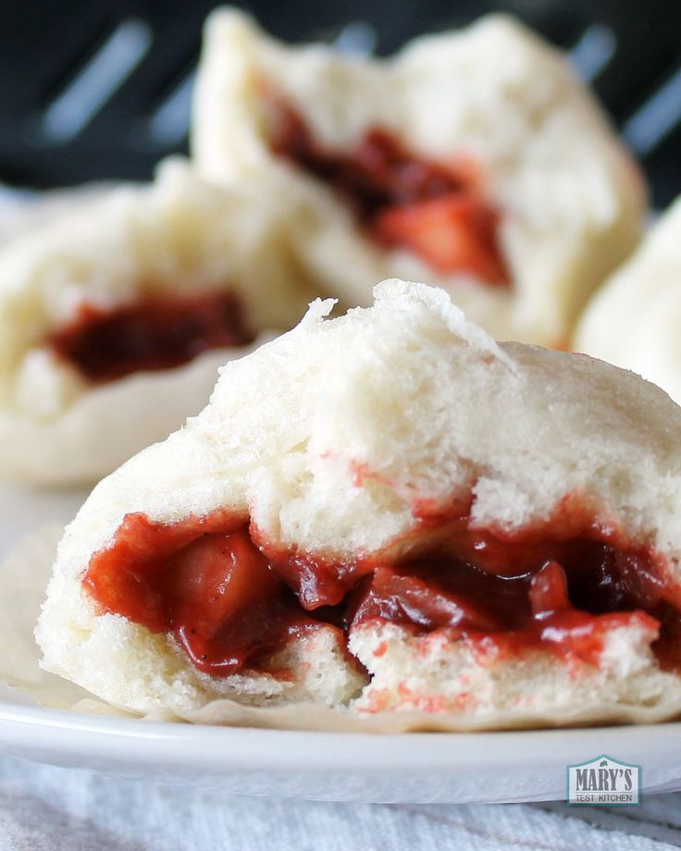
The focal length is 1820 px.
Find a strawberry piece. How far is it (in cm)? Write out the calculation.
Pixel: (447, 235)
Endpoints: (379, 214), (500, 252)
Size in pixels = sqrt((500 - 379)**2 + (252 - 214)**2) = 127 px
Physical size ~ 2.0 cm
Depth = focal length * physical size / size in pixels = 1820 * 2.0 / 127 = 28.7 cm
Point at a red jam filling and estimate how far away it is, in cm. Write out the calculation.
Pixel: (403, 198)
Endpoints: (274, 120), (507, 270)
Size in pixels = sqrt((507 - 274)**2 + (270 - 120)**2) = 277 px
Physical size ~ 4.6 cm
Depth = focal length * physical size / size in pixels = 1820 * 4.6 / 277 = 30.2 cm
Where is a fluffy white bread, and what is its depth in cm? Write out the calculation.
Pixel: (444, 124)
Endpoints: (200, 76), (637, 231)
Size in pixels = sqrt((637 - 200)**2 + (231 - 76)**2) = 464 px
Physical size ~ 7.8 cm
Depth = focal length * physical size / size in pixels = 1820 * 7.8 / 464 = 30.6 cm
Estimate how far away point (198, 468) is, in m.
0.197
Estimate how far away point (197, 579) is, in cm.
19.7
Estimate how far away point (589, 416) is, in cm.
19.2
